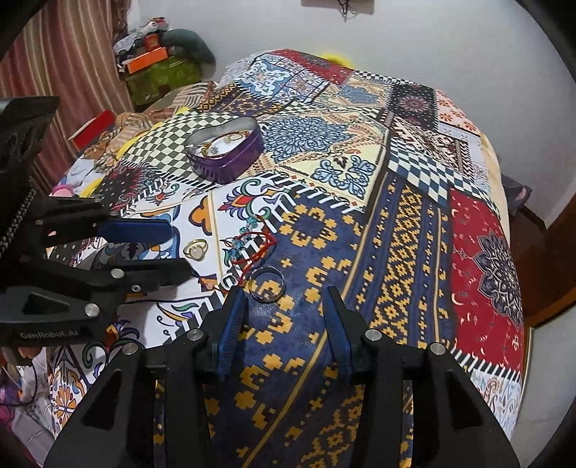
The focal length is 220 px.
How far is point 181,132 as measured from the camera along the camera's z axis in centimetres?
32.2

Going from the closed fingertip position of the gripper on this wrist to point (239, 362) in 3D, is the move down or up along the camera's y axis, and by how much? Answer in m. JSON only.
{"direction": "down", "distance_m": 0.023}

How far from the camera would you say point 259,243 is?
151 millimetres

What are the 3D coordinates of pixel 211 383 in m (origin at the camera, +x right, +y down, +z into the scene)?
(-0.025, 0.052, 0.064)

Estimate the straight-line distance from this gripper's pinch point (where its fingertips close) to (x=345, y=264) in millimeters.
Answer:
47

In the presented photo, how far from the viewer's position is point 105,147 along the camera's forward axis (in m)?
0.636

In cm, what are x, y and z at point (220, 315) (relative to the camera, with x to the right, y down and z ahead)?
(-2.6, 3.4, 9.1)

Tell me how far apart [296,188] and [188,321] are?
132mm

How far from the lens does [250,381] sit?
3.33 inches

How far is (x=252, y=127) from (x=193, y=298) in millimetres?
223

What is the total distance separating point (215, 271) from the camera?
138mm

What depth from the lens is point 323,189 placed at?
18.7 centimetres

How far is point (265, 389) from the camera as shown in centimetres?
8.2

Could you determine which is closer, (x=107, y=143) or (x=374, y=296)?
(x=374, y=296)

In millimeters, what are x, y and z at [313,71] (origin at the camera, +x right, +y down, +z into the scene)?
(97, -488, 513)

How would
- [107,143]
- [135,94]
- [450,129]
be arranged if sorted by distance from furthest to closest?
[135,94]
[107,143]
[450,129]

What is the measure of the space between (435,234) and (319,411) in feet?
0.586

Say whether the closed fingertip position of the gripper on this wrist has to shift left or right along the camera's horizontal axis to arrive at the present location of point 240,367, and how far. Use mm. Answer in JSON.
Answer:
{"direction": "left", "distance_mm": 20}

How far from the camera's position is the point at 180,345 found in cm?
6.8

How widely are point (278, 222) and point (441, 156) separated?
39.5 centimetres

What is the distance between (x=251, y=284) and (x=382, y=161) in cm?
18.0

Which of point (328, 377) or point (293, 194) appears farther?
point (293, 194)

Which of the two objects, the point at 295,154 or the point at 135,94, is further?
the point at 135,94

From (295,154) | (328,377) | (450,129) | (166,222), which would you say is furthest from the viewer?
(450,129)

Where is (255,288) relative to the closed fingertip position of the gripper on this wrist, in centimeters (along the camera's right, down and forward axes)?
(-1.6, -0.7, 0.0)

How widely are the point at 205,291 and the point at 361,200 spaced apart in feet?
0.472

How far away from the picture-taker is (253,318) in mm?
117
